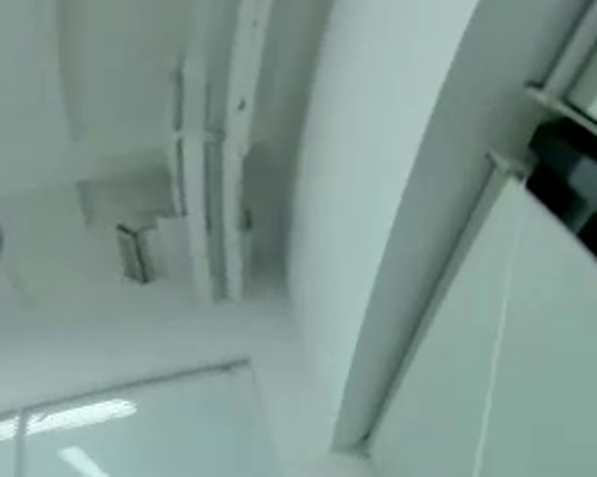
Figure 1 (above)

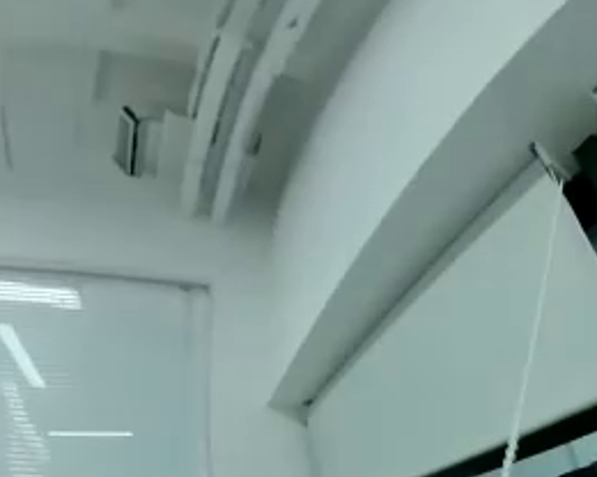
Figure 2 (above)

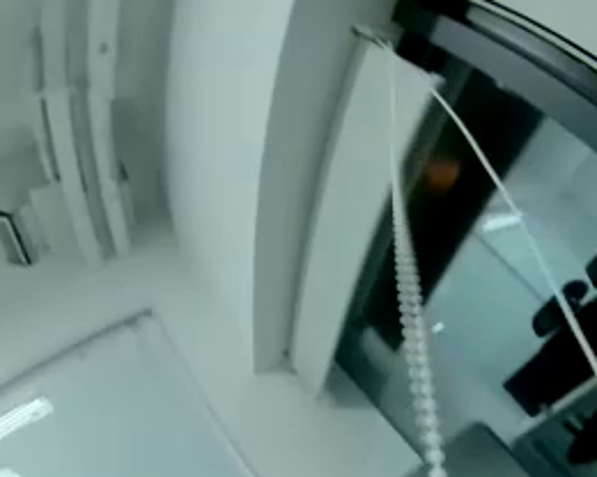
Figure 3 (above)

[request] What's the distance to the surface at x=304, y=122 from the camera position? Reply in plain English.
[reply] Estimated at 35.4 in.
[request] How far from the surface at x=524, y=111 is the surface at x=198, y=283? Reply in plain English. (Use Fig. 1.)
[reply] Close to 69.4 in.
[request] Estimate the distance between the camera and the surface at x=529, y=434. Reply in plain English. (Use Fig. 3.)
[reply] It's about 45.7 in away.
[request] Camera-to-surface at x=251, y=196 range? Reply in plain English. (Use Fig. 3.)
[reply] The surface at x=251, y=196 sits about 40.4 in away.
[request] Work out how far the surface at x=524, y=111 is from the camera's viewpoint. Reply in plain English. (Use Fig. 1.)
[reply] Around 23.3 in.
